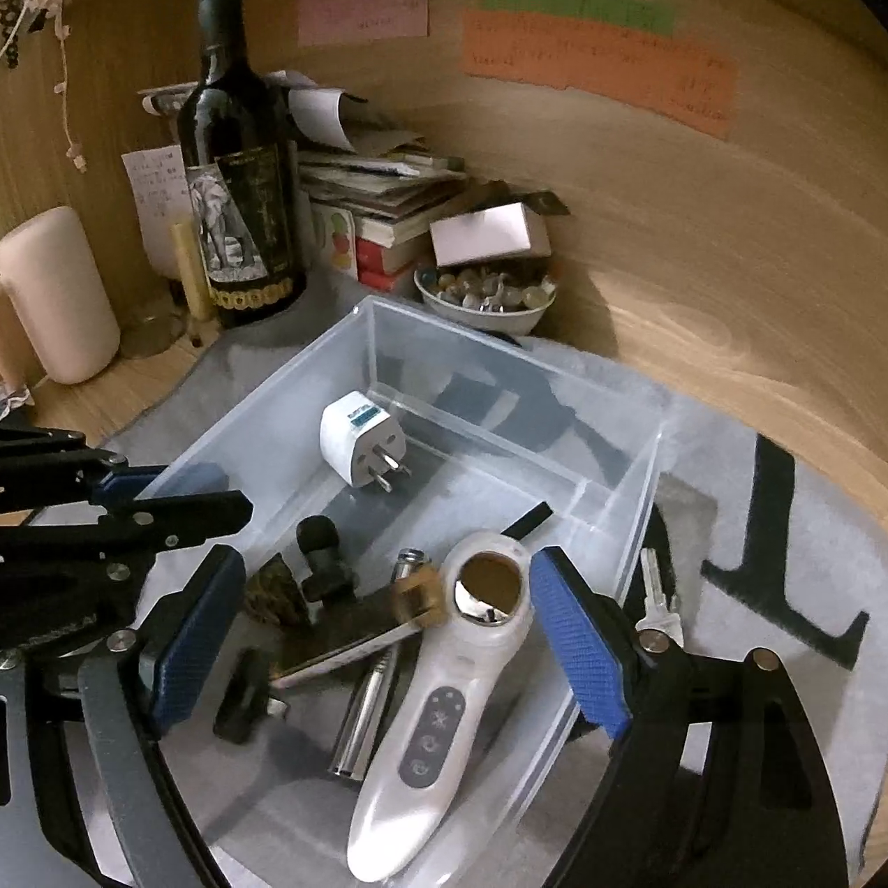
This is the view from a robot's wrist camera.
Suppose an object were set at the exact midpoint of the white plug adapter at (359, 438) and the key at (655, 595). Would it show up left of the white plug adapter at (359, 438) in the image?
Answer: no
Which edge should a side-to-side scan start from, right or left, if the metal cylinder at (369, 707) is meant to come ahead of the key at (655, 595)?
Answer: left
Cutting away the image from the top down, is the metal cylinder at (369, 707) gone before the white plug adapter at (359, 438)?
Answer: no
